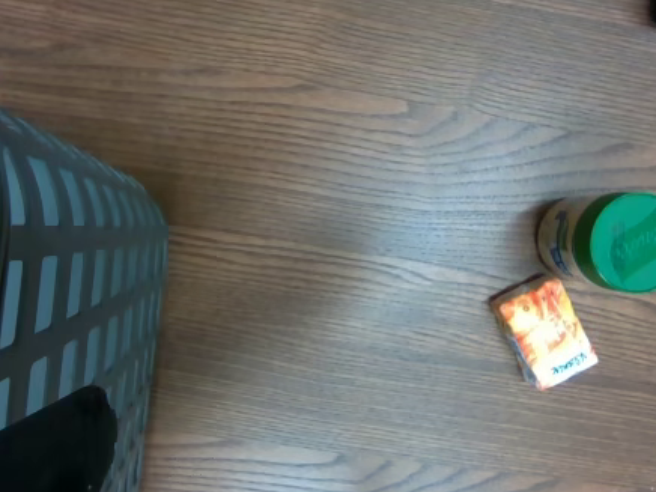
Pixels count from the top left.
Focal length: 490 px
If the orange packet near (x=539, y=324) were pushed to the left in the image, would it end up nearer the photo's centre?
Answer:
yes
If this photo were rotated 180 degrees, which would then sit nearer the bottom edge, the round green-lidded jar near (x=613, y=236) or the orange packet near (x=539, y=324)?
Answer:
the round green-lidded jar
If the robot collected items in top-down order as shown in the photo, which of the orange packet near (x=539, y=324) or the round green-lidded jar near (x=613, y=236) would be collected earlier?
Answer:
the round green-lidded jar
